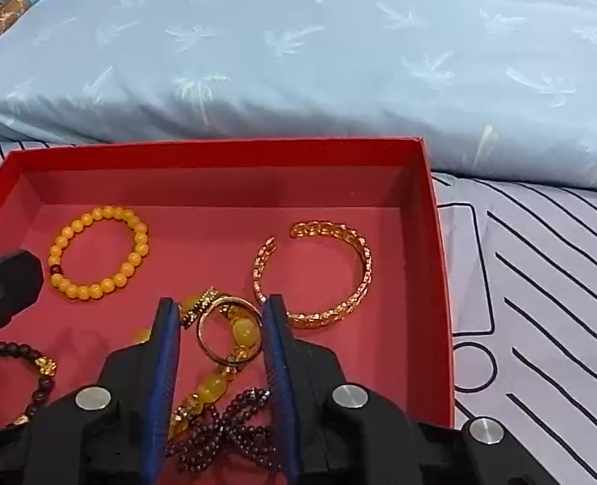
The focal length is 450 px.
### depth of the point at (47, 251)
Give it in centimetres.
24.2 centimetres.

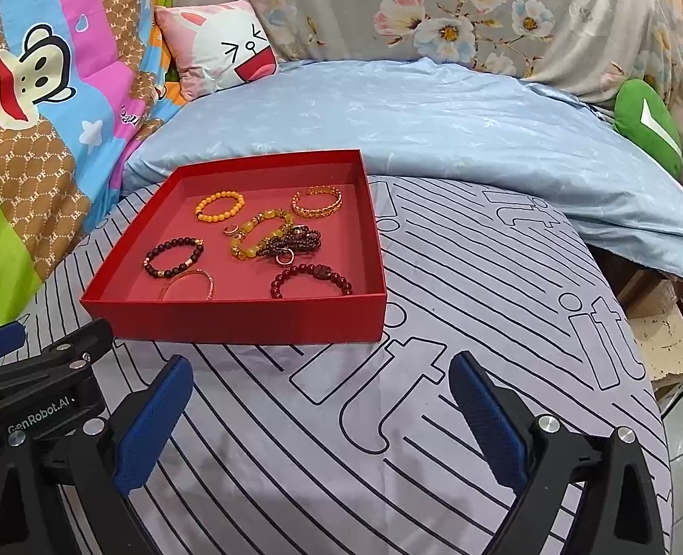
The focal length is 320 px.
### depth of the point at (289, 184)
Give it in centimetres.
39.1 centimetres.

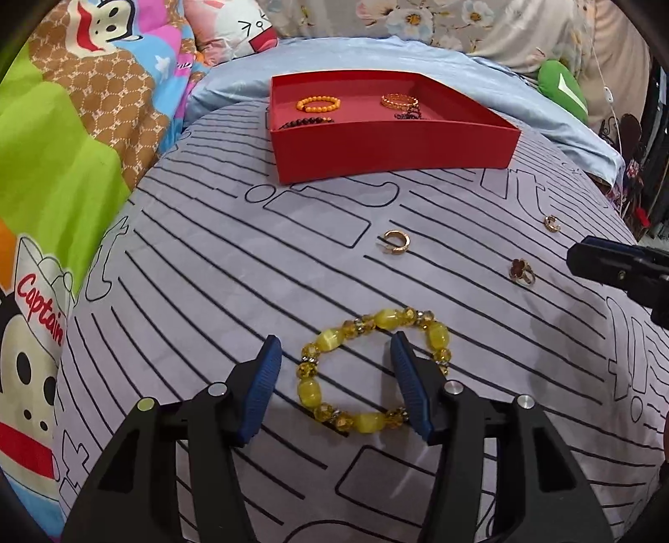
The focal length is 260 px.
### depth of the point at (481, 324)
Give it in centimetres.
12.8 centimetres.

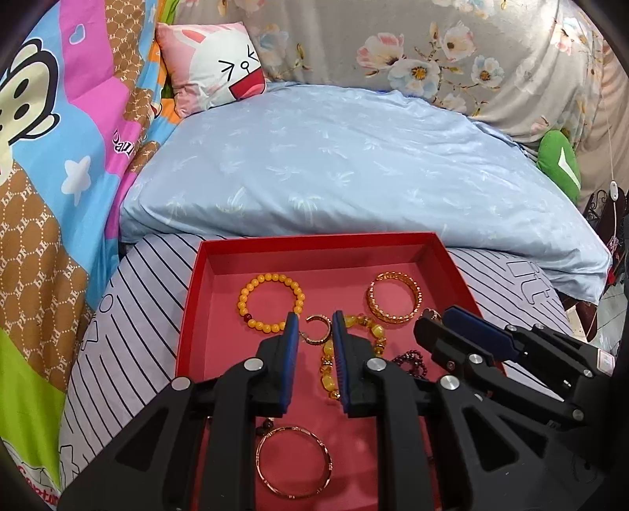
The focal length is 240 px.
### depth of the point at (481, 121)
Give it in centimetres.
77.3 centimetres.

